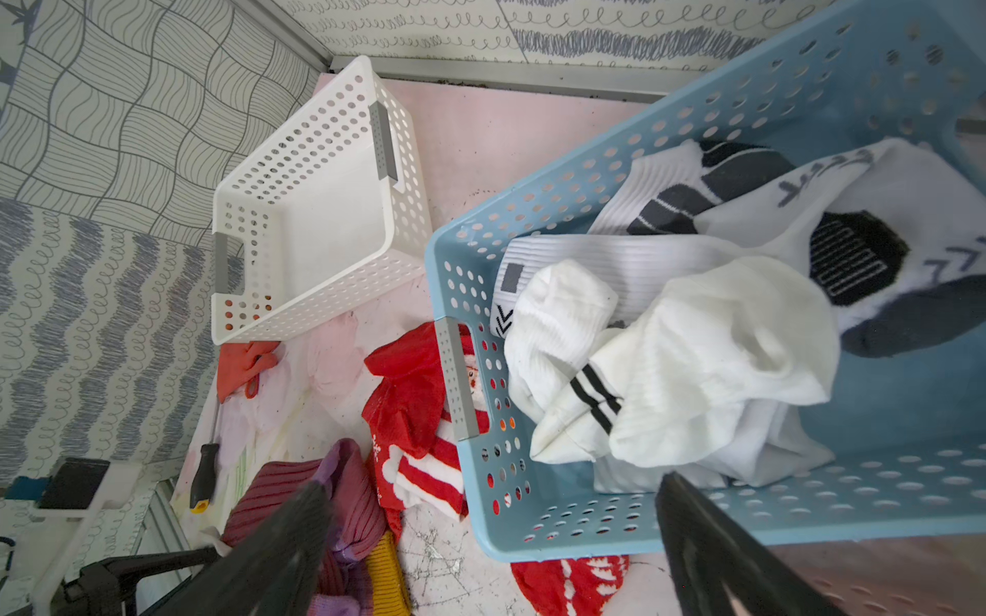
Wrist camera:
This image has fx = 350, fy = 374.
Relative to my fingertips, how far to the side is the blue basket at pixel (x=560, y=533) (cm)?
4.1 cm right
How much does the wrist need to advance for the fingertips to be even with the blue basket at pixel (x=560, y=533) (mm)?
60 mm
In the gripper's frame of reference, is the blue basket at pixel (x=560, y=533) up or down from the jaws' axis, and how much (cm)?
11.3 cm down
